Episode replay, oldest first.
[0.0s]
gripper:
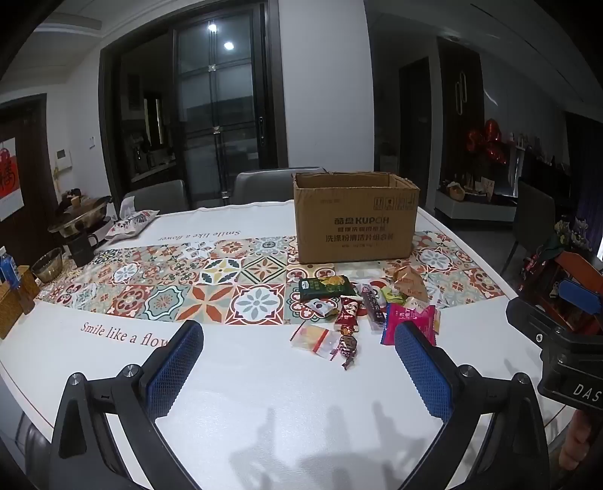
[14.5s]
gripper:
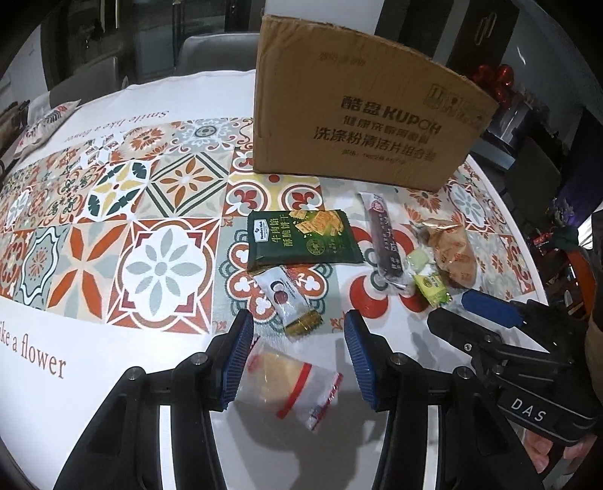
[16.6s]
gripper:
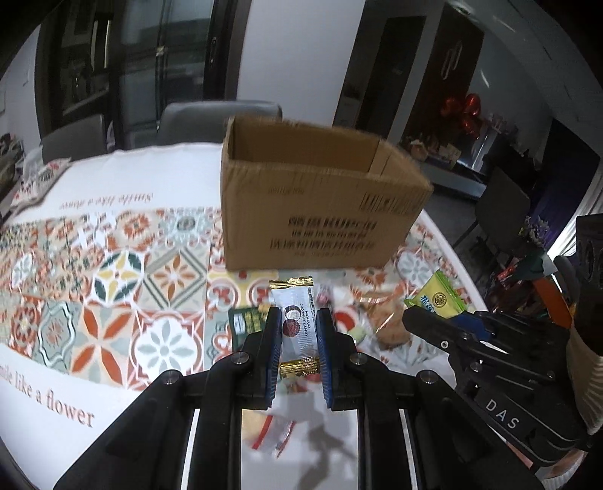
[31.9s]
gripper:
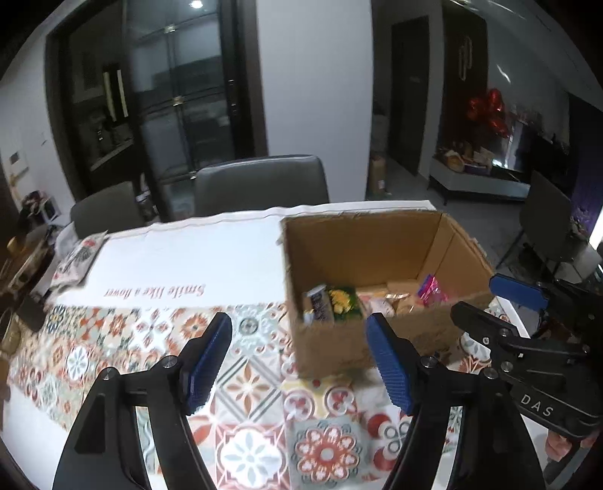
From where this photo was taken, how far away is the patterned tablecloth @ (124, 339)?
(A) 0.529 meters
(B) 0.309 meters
B
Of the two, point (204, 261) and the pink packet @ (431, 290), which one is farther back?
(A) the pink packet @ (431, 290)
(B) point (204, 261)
B
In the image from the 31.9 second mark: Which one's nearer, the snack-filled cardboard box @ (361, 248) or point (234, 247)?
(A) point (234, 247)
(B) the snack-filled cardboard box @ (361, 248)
B
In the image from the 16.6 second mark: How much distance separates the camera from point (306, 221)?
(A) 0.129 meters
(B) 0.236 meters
B
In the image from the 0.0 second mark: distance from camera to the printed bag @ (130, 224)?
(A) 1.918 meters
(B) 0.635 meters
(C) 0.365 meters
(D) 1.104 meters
B
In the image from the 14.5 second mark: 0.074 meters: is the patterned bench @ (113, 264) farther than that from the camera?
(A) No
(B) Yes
B
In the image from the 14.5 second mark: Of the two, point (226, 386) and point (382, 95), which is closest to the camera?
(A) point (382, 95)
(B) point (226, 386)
B
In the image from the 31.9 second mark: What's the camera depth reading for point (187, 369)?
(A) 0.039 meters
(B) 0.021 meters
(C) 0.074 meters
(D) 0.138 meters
C
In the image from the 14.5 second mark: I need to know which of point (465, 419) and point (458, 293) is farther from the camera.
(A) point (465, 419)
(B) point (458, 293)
B
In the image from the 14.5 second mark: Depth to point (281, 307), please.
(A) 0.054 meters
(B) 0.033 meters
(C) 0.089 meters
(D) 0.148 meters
D
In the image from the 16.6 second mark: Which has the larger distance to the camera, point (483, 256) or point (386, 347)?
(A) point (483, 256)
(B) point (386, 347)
A
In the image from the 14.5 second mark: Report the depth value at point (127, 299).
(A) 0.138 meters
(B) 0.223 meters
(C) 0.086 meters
A
